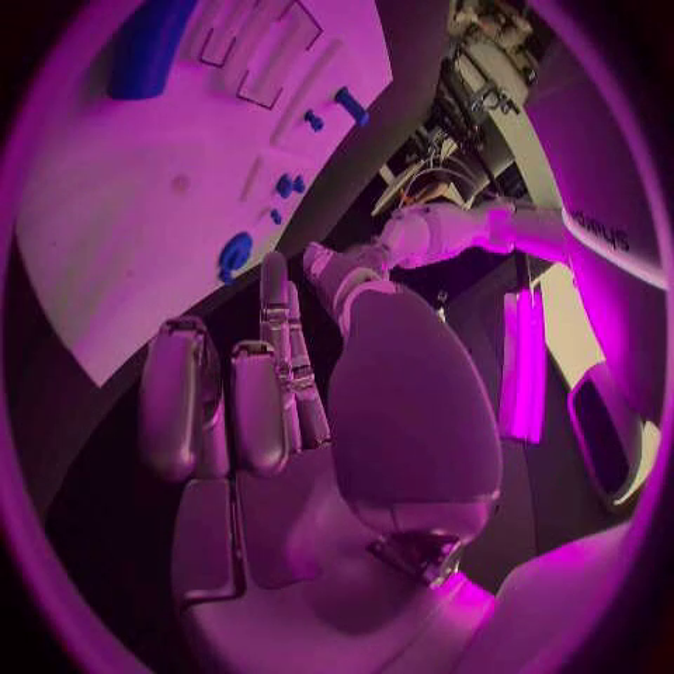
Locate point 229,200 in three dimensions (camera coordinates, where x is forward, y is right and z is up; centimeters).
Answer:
(17.4, -11.6, 12.5)

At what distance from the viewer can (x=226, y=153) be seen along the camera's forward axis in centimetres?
12.4

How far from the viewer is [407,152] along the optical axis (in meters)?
1.233

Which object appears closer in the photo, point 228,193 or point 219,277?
point 228,193

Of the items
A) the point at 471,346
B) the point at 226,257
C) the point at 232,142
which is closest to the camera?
the point at 232,142

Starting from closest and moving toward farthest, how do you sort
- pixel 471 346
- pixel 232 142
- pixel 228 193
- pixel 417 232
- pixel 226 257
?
pixel 232 142 < pixel 228 193 < pixel 226 257 < pixel 417 232 < pixel 471 346

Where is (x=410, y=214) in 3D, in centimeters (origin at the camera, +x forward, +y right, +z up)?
(36.7, 17.4, 22.0)

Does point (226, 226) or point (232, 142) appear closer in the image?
point (232, 142)

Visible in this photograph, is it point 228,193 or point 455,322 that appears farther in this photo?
point 455,322

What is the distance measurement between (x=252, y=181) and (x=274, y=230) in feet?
0.520

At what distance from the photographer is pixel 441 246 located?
37.0 centimetres

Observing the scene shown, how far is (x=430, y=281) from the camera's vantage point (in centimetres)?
253.8

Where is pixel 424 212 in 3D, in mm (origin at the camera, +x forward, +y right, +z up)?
(364, 209, 226)

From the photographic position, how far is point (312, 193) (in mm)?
346

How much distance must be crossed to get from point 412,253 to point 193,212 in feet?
1.297

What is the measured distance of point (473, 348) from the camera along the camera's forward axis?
6.572ft

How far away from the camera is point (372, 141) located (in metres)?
0.343

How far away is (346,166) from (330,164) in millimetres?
83

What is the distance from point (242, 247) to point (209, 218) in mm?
85

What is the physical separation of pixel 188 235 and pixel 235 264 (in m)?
0.107

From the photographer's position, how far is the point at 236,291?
1.280 ft

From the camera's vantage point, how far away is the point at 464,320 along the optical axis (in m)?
2.274

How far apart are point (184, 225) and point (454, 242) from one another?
0.499 metres
